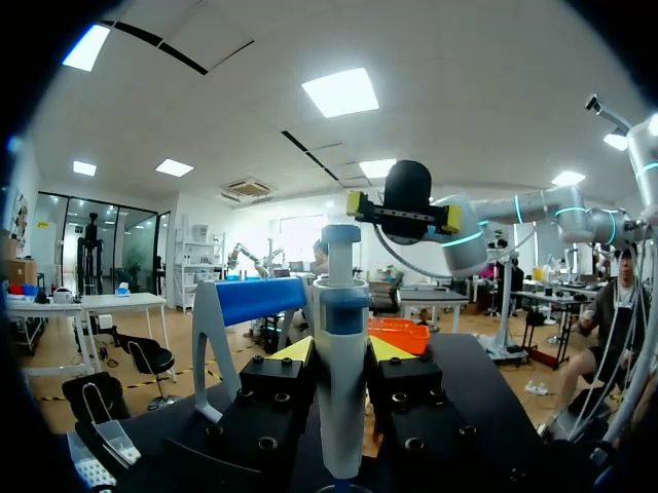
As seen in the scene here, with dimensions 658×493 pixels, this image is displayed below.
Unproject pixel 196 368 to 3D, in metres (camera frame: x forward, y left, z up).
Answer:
(0.274, 0.240, -0.187)

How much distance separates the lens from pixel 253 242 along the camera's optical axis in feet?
19.126

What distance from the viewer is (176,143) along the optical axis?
202.1 cm

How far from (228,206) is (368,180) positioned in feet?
11.920

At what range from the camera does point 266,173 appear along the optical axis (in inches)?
136.17

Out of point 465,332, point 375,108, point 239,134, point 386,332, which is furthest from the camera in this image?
point 465,332

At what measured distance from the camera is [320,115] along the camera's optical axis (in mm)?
2000

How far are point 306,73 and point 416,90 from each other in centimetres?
101.4

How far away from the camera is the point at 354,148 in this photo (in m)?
2.741

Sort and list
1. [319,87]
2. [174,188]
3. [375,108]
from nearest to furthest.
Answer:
1. [319,87]
2. [375,108]
3. [174,188]

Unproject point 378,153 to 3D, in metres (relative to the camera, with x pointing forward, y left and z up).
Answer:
(2.861, -0.564, 1.497)

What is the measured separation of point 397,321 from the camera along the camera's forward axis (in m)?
0.813

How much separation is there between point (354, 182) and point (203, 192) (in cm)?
332.2

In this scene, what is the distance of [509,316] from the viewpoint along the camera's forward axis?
347.4 centimetres

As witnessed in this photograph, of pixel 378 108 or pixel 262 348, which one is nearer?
pixel 378 108

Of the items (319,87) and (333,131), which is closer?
(319,87)

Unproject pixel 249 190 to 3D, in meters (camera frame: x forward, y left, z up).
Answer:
(4.127, 1.881, 1.394)

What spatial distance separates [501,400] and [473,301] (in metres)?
4.883

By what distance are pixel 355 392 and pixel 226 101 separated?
2457 mm

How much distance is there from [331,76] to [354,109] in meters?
0.513

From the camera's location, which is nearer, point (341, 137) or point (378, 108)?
point (378, 108)

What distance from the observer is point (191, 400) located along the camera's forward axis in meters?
0.312

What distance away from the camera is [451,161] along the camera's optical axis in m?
2.825
